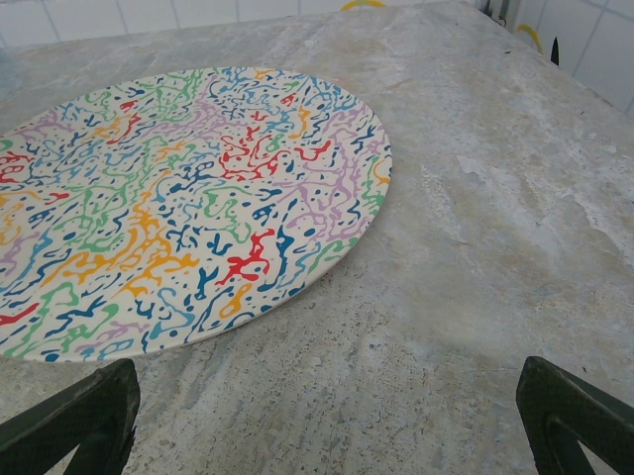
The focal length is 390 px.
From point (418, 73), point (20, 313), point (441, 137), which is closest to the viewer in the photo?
point (20, 313)

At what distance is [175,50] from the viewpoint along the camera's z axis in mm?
384

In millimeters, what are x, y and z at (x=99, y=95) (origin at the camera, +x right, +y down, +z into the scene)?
(-168, -108, 292)

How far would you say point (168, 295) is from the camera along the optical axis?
163mm

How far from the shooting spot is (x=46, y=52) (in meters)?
0.404

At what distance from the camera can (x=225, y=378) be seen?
0.143 m

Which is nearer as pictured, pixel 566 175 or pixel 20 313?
pixel 20 313

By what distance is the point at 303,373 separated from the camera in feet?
0.466

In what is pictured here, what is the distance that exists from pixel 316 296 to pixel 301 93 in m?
0.175

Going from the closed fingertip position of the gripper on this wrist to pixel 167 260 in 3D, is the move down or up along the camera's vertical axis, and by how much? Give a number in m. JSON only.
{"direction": "up", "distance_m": 0.024}

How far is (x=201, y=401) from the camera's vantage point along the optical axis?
0.449 feet

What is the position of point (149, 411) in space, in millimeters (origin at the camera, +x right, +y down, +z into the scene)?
(-60, 61, 135)

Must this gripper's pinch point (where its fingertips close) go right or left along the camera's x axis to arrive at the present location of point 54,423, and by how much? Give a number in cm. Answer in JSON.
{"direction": "left", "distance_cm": 4.8}

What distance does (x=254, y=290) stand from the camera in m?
0.160

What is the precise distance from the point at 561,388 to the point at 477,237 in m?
0.115

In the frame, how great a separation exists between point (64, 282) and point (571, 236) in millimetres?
235

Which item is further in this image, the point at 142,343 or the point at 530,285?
the point at 530,285

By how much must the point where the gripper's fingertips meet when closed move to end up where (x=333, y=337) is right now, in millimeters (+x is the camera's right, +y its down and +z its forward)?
(3, 4, 57)

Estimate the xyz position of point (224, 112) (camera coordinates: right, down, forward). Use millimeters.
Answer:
(-69, -90, 276)

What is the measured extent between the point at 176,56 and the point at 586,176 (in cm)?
35.6

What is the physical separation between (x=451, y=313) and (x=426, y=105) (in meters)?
0.176

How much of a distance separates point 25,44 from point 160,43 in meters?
0.183

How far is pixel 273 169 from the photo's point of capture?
0.729 feet

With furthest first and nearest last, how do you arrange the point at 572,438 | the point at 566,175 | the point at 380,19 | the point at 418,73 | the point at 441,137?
the point at 380,19 → the point at 418,73 → the point at 441,137 → the point at 566,175 → the point at 572,438

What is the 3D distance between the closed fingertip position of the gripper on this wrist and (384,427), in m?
0.047

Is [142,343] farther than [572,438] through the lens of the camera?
Yes

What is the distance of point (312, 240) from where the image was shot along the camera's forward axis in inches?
7.06
